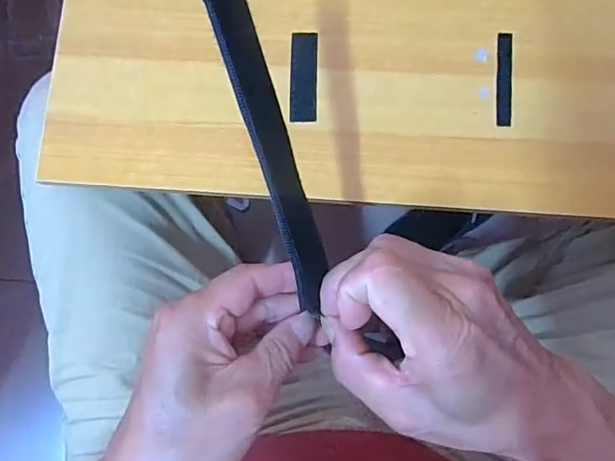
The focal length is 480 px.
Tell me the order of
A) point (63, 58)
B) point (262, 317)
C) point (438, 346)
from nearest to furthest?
point (438, 346)
point (262, 317)
point (63, 58)

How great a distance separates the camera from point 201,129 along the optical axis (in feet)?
1.122

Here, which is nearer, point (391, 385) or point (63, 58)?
point (391, 385)

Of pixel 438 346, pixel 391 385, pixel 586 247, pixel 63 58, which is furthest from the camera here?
pixel 586 247

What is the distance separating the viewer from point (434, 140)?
0.341 m

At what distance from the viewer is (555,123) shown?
349mm

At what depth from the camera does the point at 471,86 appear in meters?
0.349

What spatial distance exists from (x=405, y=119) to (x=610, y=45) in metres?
0.160

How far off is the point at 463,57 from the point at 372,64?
0.067 metres

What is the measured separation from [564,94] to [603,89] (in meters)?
0.028

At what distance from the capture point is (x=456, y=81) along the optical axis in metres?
0.349

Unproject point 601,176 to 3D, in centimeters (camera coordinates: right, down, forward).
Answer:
(19.9, -3.8, 34.4)

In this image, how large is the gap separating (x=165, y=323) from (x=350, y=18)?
255 mm

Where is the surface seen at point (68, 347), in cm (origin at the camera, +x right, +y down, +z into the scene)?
(-17.9, 8.7, 35.0)

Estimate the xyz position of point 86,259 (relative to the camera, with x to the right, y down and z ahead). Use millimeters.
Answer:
(-166, 21, 348)

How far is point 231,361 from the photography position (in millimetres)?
236

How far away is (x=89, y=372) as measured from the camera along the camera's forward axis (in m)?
0.351

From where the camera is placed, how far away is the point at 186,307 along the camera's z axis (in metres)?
0.229

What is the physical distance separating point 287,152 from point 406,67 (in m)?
0.151

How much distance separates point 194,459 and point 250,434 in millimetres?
27

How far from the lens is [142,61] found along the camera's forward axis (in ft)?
1.124

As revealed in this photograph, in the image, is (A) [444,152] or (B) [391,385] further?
(A) [444,152]

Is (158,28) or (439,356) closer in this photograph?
(439,356)
